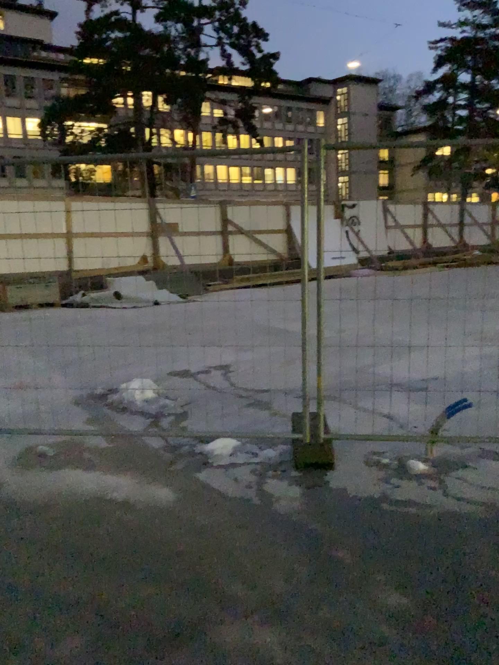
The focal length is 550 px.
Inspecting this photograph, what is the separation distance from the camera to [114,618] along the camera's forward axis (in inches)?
84.9

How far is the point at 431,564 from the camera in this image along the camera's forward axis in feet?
7.99

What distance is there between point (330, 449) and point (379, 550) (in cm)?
106

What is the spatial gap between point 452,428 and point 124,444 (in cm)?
229

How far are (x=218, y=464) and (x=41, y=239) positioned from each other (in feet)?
6.13

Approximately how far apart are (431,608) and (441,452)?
1.50 metres

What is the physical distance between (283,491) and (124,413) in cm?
175

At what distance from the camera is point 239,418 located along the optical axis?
13.8 feet

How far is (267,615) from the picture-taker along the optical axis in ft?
7.05

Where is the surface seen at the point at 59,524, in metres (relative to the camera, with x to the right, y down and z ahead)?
(-0.97, 1.03, 2.83)

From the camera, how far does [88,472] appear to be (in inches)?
134

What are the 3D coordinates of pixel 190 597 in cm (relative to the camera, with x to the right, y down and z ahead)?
(-24, 112, 226)

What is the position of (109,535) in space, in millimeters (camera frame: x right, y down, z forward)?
(-689, 1039, 2723)

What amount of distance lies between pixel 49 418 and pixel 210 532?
2017 millimetres

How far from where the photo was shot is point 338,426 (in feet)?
13.5

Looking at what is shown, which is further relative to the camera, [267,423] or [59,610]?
[267,423]

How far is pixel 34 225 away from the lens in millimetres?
3600

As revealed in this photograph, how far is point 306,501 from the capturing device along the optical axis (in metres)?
3.01

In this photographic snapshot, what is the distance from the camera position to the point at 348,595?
2.25 m
